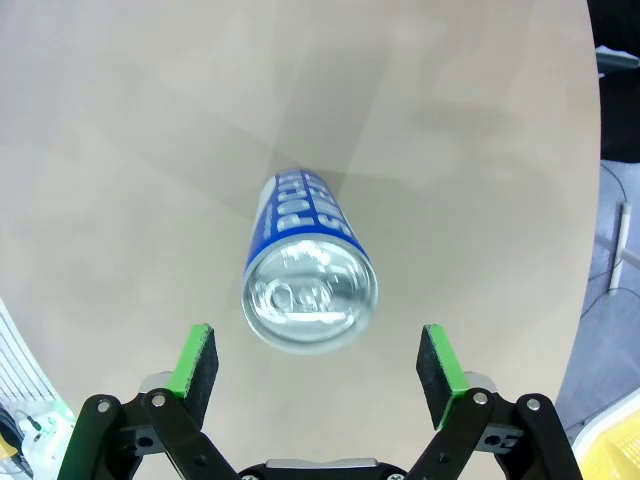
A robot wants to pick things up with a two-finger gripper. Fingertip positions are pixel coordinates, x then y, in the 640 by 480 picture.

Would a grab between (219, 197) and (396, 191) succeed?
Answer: No

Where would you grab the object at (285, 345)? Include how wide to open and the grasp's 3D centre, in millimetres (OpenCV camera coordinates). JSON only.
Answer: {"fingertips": [[224, 278], [387, 251]], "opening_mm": 74, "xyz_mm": [-7, 8, 158]}

